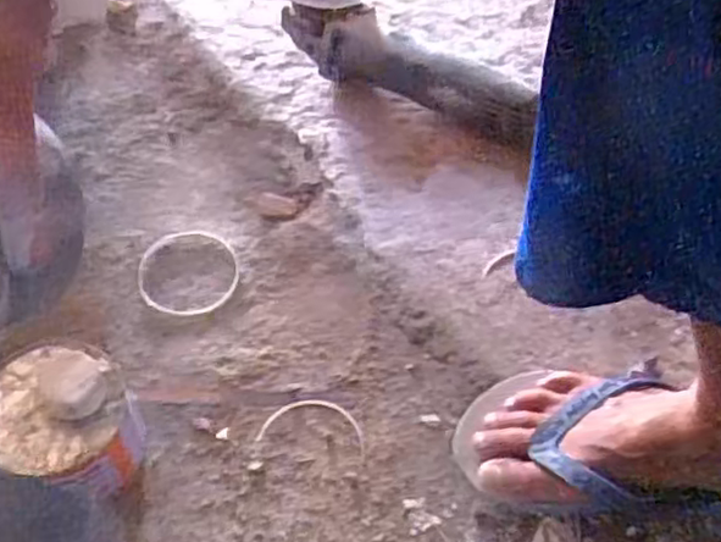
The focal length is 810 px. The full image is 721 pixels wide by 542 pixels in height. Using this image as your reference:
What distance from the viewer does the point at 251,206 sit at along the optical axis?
0.793m

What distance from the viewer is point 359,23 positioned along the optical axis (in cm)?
78.9

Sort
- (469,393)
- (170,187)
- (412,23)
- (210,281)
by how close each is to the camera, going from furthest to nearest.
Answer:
(412,23) → (170,187) → (210,281) → (469,393)

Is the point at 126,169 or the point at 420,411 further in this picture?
the point at 126,169

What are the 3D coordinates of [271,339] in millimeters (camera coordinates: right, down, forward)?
(-77, 60, 704)

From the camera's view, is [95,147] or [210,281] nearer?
[210,281]

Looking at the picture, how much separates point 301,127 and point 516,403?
363 mm

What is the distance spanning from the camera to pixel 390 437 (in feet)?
2.112

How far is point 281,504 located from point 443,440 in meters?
0.137

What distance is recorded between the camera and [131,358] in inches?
27.14

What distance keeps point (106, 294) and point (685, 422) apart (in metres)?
0.496

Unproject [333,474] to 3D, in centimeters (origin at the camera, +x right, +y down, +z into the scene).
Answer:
(-2.1, 15.8, 62.9)

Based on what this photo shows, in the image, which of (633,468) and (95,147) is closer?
(633,468)

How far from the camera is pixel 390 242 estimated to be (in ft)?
2.360

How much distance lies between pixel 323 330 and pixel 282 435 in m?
0.104

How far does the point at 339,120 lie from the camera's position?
806 mm

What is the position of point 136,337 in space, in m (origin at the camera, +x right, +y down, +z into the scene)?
(-0.195, 0.058, 0.704)

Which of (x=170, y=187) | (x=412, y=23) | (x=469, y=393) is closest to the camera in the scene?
(x=469, y=393)

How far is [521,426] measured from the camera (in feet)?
1.914

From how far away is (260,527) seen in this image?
0.606 meters

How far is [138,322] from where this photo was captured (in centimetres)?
71.4

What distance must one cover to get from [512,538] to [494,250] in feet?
0.804

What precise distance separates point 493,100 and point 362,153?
0.133m
